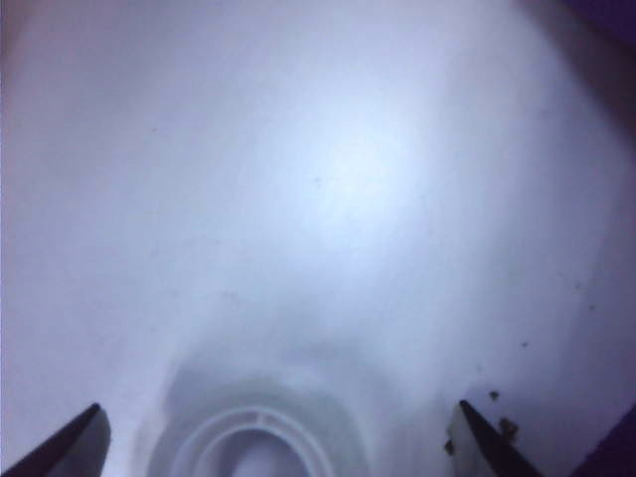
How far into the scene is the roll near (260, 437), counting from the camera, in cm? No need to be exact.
11 cm.
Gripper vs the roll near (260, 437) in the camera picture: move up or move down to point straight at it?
Down.
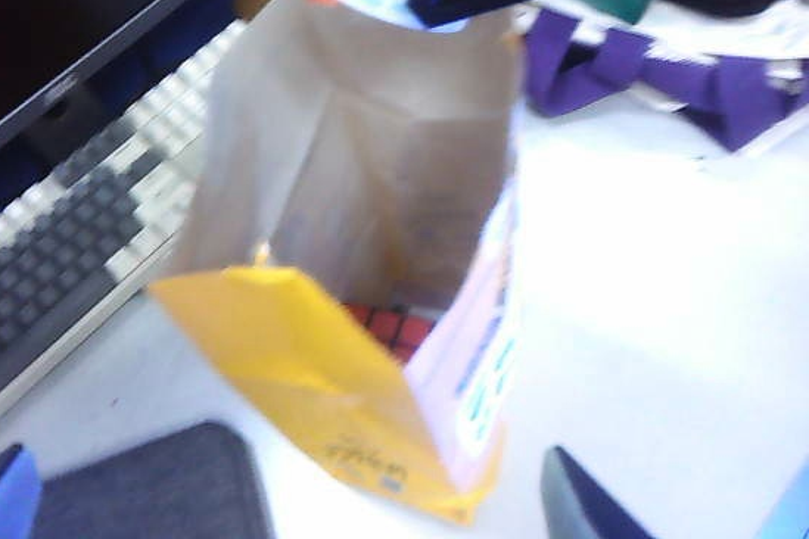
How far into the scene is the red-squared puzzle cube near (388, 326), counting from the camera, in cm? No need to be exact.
42 cm.
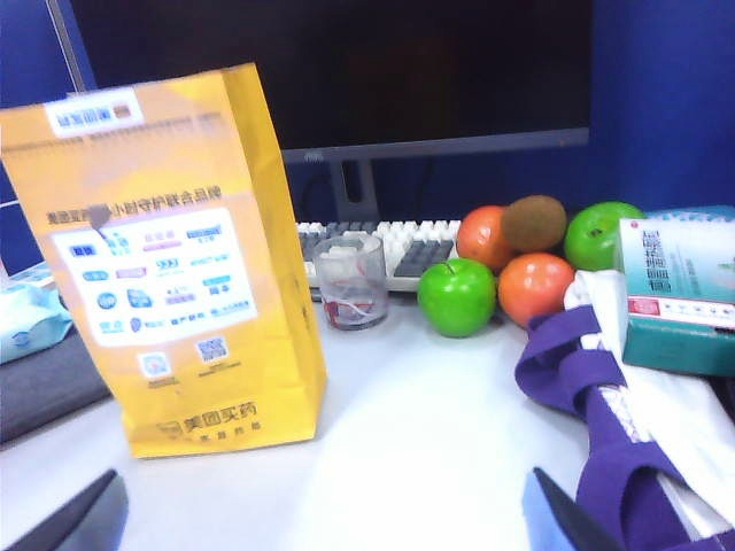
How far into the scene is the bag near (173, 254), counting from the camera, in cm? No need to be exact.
34 cm.
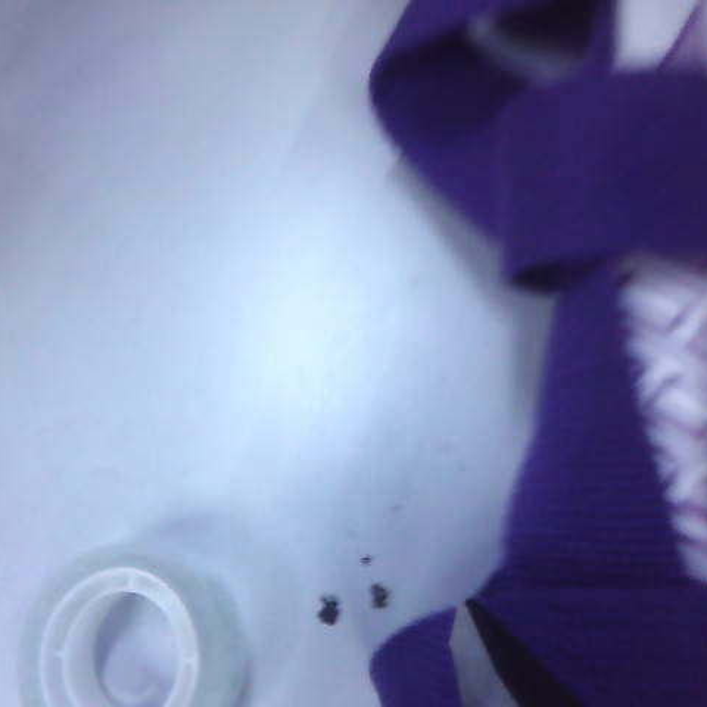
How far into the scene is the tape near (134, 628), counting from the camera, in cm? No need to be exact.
16 cm.
